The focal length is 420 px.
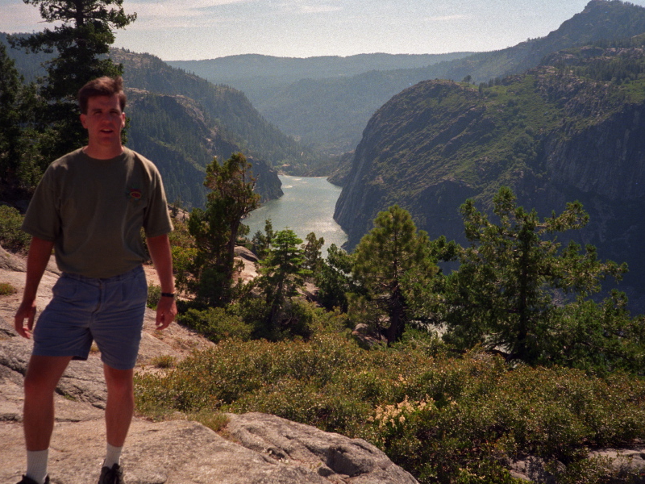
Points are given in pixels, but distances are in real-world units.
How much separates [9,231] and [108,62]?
1323 centimetres

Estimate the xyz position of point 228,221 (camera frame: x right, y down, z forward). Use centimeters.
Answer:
(-491, -107, 2213)

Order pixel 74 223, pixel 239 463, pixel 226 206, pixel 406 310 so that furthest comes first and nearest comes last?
1. pixel 406 310
2. pixel 226 206
3. pixel 239 463
4. pixel 74 223

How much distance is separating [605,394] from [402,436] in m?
5.44

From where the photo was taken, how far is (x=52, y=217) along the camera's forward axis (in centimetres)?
319

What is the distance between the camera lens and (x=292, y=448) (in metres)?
5.66

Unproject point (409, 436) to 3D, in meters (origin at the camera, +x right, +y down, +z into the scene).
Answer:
(1.49, 3.35, 7.23)

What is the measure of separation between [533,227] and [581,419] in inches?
440

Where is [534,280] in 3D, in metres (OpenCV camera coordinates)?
(8.92, 1.62, 17.63)

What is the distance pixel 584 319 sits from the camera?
17539 mm

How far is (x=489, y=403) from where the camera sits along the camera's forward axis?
319 inches

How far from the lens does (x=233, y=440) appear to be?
556cm

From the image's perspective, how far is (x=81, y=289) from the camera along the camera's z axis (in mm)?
3224

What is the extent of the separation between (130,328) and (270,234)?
23646 mm

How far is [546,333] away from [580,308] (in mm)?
2871

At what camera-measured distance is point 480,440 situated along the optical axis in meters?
7.51

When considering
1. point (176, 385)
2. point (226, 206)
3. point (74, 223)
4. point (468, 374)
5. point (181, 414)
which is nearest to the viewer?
point (74, 223)

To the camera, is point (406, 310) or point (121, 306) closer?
point (121, 306)

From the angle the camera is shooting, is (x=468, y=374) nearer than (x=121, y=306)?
No

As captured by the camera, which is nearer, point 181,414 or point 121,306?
point 121,306

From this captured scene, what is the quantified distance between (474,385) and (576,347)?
34.7 feet

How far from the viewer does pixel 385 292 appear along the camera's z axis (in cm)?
2710

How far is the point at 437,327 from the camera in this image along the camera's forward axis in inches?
1043
